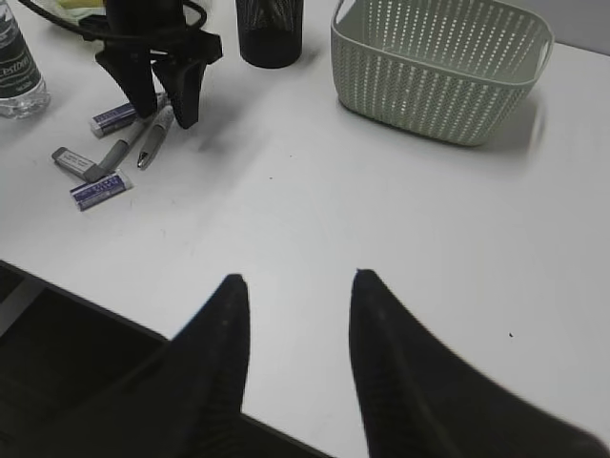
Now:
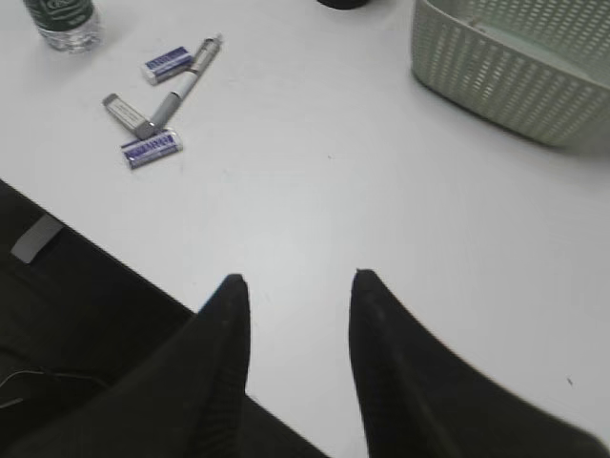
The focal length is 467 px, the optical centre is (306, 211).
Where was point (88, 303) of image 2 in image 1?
[52, 395]
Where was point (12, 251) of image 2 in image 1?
out of view
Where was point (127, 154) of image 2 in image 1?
[76, 196]
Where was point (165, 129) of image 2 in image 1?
[113, 171]
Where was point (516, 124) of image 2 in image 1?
[436, 132]
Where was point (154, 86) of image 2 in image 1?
[101, 138]
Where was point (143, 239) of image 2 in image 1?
[97, 271]
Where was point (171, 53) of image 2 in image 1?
[118, 108]
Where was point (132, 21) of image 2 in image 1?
[78, 86]
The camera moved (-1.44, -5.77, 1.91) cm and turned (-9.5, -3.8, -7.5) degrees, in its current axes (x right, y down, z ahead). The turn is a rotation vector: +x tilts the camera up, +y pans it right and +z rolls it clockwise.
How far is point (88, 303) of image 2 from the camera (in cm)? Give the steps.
Match in image 1: (52, 395)
Lens distortion: small
Corrected for the turn = (52, 395) rotated by (9.5, 3.8, 7.5) degrees = (85, 276)
Parallax in y = 276 - 303 = -27 px
Pixels from centre = 276 - 211 = 65 px
Depth = (focal length * move down - pixels from centre * move ahead) / parallax = (467 * (-5.77) - 65 * 1.91) / (-27) = (-2694.59 - 124.15) / (-27) = -2818.74 / (-27) = 104.4 cm
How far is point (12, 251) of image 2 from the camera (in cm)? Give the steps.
Match in image 1: out of view, so can't triangulate
Depth by eye ≈ 105.0 cm
